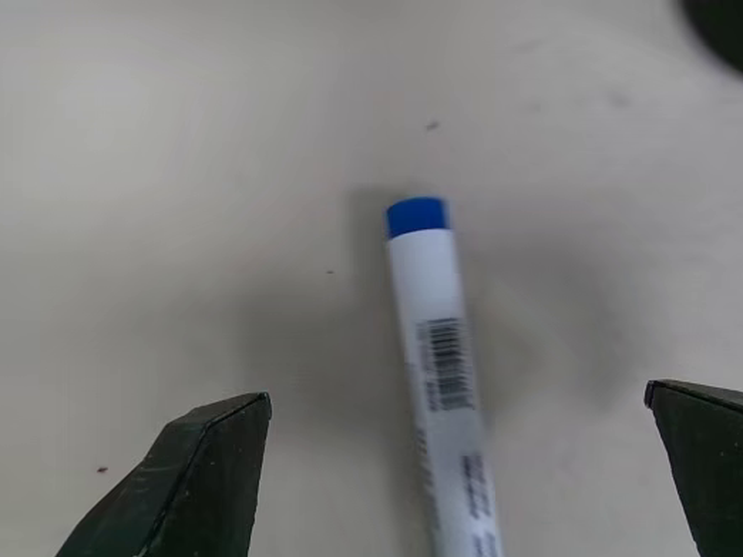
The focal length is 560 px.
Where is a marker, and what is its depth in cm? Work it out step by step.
Position in the image: (447, 428)
Edge pixels: (417, 439), (483, 429)
Span in the image = √((483 − 417)² + (439 − 429)²) = 67 px
Real span ≈ 1.5 cm
Depth = focal length × real span ÷ span in the image = 560 × 1.5 ÷ 67 = 12.5 cm
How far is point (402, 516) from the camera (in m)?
0.136
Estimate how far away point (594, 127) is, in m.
0.139
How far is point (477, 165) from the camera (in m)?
0.137
